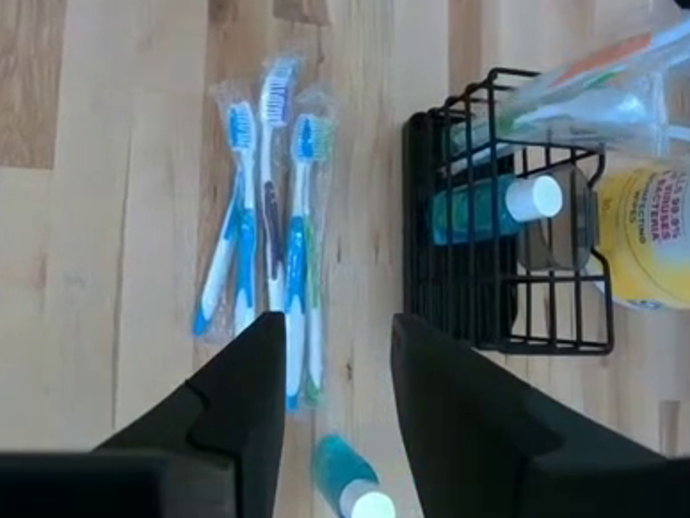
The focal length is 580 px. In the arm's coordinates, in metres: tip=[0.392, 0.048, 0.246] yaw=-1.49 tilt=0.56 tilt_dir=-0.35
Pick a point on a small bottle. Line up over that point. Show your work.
Small bottle: pixel (345, 476)
Spot straight below the gripper: (197, 324)
Offset right in the image ≈ 0.075 m
Offset up in the image ≈ -0.080 m
Image right, in the arm's axes = (cos(yaw), sin(yaw)) = (cos(-1.49), sin(-1.49)) = (0.081, -0.997)
Image up, in the arm's axes = (-sin(yaw), cos(yaw)) = (0.997, 0.081)
Move = offset right × image right + offset up × image up = 0.075 × (0.081, -0.997) + (-0.080) × (0.997, 0.081) = (-0.074, -0.081) m
Target = tip + move = (0.392, 0.048) + (-0.074, -0.081) = (0.318, -0.033) m
Distance to move = √((-0.074)² + (-0.081)²) = 0.110 m
Lined up already (within 0.02 m)? 0.110 ≥ 0.02, so no
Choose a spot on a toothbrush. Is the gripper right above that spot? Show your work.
Toothbrush: pixel (239, 118)
Spot straight below the gripper: (197, 324)
Offset right in the image ≈ 0.020 m
Offset up in the image ≈ 0.123 m
Image right, in the arm's axes = (cos(yaw), sin(yaw)) = (cos(-1.49), sin(-1.49)) = (0.081, -0.997)
Image up, in the arm's axes = (-sin(yaw), cos(yaw)) = (0.997, 0.081)
Move = offset right × image right + offset up × image up = 0.020 × (0.081, -0.997) + 0.123 × (0.997, 0.081) = (0.124, -0.010) m
Target = tip + move = (0.392, 0.048) + (0.124, -0.010) = (0.516, 0.038) m
Distance to move = √(0.124² + (-0.010)²) = 0.124 m
Lined up (within 0.02 m)? 0.124 ≥ 0.02, so no
